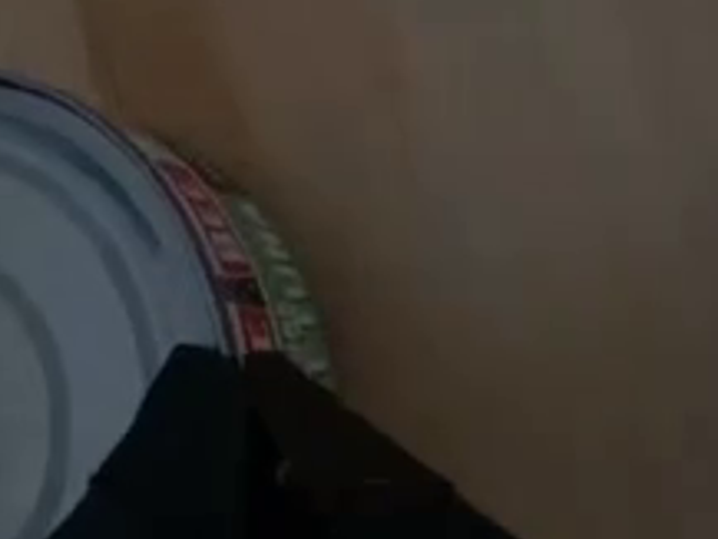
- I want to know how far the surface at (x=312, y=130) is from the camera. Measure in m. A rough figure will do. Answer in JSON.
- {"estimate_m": 0.16}
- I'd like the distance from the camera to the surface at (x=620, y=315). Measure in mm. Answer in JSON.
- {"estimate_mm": 151}
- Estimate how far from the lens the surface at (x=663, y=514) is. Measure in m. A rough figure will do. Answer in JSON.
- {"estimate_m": 0.15}
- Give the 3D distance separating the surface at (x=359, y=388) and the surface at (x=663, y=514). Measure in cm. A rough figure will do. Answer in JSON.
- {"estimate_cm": 4}
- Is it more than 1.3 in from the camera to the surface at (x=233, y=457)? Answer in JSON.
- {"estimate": true}
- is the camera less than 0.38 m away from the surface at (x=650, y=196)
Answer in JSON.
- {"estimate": true}
